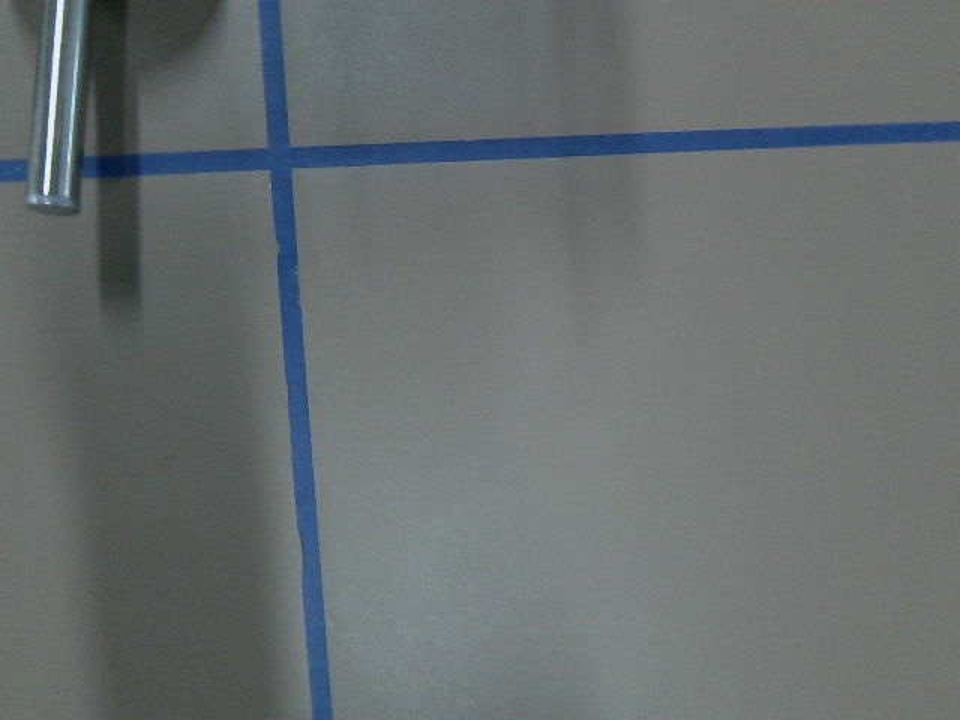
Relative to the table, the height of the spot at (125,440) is 0.0 inches.
